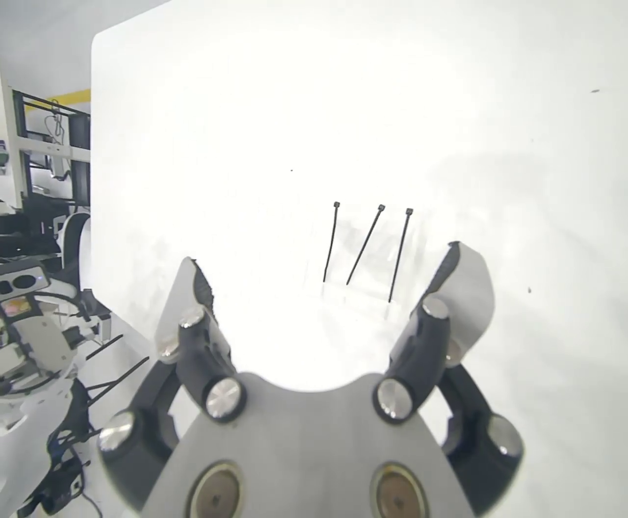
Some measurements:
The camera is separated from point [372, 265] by 8.8 in.
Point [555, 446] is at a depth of 6.7 in.
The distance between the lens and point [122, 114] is 16.3 in.
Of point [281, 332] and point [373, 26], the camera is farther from point [281, 332].
